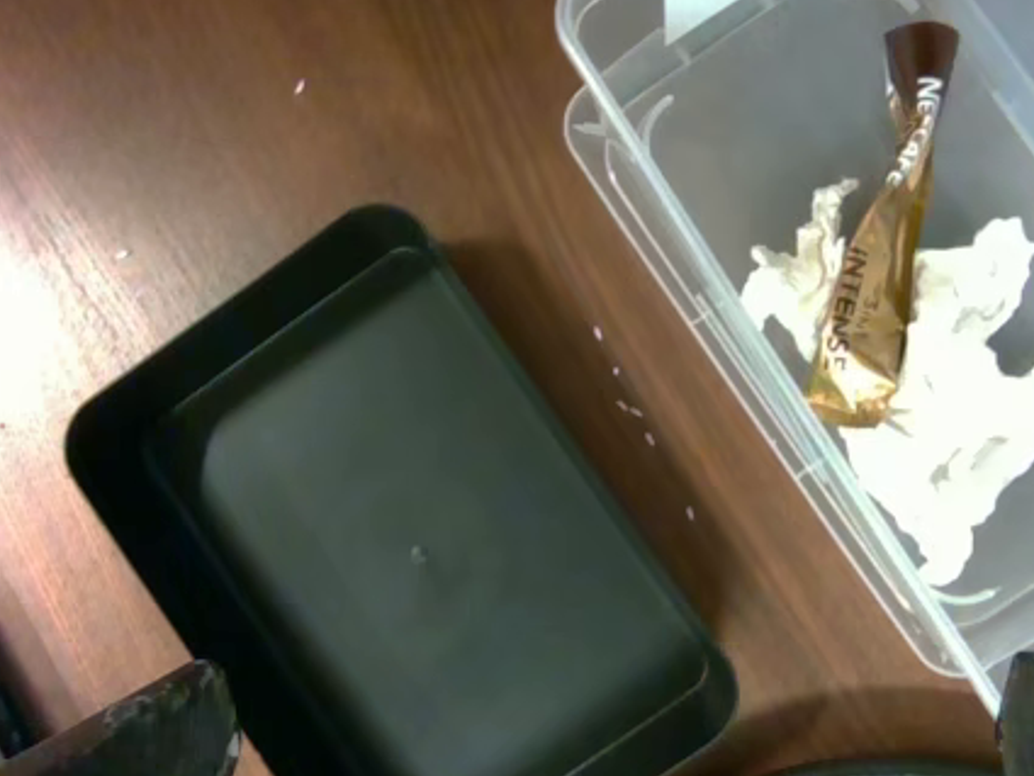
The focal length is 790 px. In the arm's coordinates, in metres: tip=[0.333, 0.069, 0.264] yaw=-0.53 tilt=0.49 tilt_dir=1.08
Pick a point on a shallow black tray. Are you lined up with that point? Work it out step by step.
Shallow black tray: pixel (388, 553)
Spot straight below the gripper: (633, 514)
Gap right in the image ≈ -0.115 m
Gap up in the image ≈ -0.020 m
Image right, in the arm's axes = (cos(yaw), sin(yaw)) = (cos(-0.53), sin(-0.53)) = (0.863, -0.506)
Image up, in the arm's axes = (-sin(yaw), cos(yaw)) = (0.506, 0.863)
Move = gap right × image right + gap up × image up = -0.115 × (0.863, -0.506) + (-0.020) × (0.506, 0.863) = (-0.109, 0.041) m
Target = tip + move = (0.333, 0.069) + (-0.109, 0.041) = (0.224, 0.110) m
Distance to move = √((-0.109)² + 0.041²) = 0.116 m
Lined up (within 0.02 m)? 0.116 ≥ 0.02, so no
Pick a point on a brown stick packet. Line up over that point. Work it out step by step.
Brown stick packet: pixel (857, 361)
Spot straight below the gripper: (633, 514)
Gap right in the image ≈ 0.094 m
Gap up in the image ≈ 0.068 m
Image right, in the arm's axes = (cos(yaw), sin(yaw)) = (cos(-0.53), sin(-0.53)) = (0.863, -0.506)
Image up, in the arm's axes = (-sin(yaw), cos(yaw)) = (0.506, 0.863)
Move = gap right × image right + gap up × image up = 0.094 × (0.863, -0.506) + 0.068 × (0.506, 0.863) = (0.116, 0.011) m
Target = tip + move = (0.333, 0.069) + (0.116, 0.011) = (0.449, 0.080) m
Distance to move = √(0.116² + 0.011²) = 0.117 m
Lined up already (within 0.02 m)? 0.117 ≥ 0.02, so no
